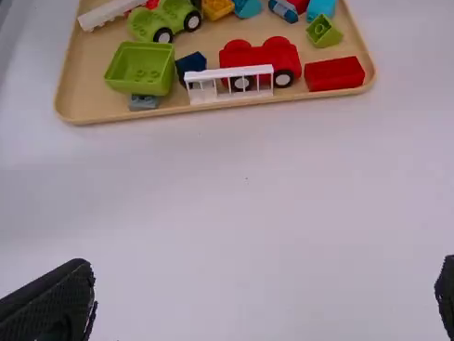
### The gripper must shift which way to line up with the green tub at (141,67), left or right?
left

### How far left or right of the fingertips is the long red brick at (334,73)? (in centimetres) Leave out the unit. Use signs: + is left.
-7.7

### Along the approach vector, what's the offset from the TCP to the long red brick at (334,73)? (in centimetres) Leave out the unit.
34.4

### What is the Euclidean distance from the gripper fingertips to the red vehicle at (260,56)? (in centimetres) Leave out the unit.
36.2

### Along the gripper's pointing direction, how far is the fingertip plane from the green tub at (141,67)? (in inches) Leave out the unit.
13.8

